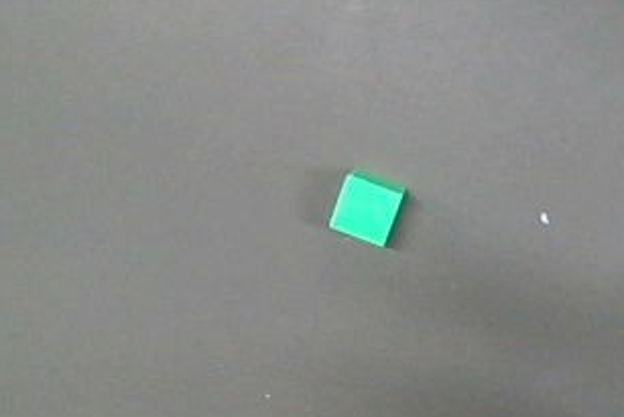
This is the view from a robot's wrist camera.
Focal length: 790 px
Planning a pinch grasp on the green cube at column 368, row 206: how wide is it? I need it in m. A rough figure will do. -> About 0.04 metres across.
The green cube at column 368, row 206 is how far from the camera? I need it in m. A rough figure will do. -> Roughly 0.50 metres.
